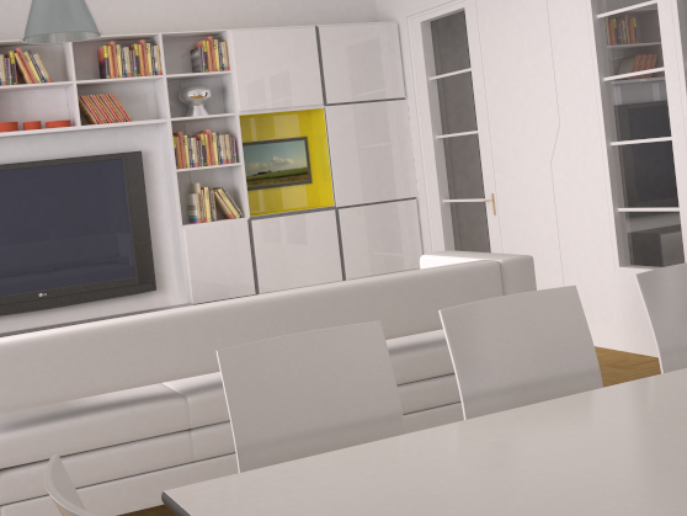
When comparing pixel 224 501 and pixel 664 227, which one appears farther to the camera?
pixel 664 227

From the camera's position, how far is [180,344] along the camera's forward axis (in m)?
4.35

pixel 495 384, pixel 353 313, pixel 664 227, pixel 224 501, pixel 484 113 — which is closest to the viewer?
pixel 224 501

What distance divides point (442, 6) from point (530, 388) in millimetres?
5540

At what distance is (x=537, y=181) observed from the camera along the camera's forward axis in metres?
7.45

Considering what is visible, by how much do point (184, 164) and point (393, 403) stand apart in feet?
18.4

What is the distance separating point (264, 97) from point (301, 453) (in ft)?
19.3

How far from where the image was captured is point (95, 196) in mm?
8194

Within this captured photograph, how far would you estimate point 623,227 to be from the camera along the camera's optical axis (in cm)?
675

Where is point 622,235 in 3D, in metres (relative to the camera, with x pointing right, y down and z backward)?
(1.74, -0.14, -6.77)

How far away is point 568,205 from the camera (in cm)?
716

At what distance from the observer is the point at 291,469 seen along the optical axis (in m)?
2.43

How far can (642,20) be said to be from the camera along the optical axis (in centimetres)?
629

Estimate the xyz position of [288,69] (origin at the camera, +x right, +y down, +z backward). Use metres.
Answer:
(-0.43, -1.49, -8.55)

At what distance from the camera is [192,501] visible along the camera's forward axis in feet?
7.47

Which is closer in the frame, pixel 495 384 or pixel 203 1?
pixel 495 384

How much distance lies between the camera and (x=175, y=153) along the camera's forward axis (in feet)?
27.2

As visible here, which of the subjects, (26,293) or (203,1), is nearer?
(26,293)

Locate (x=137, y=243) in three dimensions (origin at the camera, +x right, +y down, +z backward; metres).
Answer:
(-1.56, -0.12, -8.34)

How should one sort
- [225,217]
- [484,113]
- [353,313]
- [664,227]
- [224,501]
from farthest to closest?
1. [225,217]
2. [484,113]
3. [664,227]
4. [353,313]
5. [224,501]

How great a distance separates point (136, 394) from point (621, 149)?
11.6 feet

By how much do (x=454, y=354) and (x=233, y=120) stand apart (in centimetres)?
569

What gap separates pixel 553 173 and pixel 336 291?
3.08 meters
